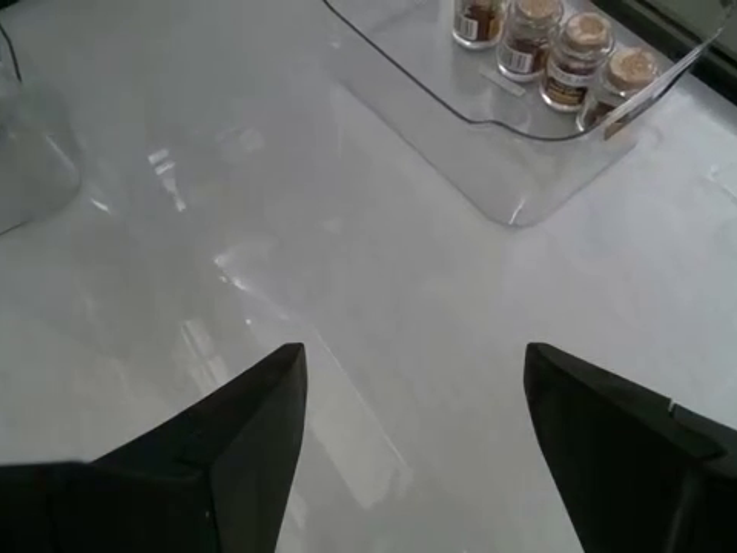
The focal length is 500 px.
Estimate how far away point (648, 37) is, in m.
0.403
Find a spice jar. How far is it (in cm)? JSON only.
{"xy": [582, 46], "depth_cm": 33.2}
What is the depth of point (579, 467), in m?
0.083
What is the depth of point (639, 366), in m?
0.303
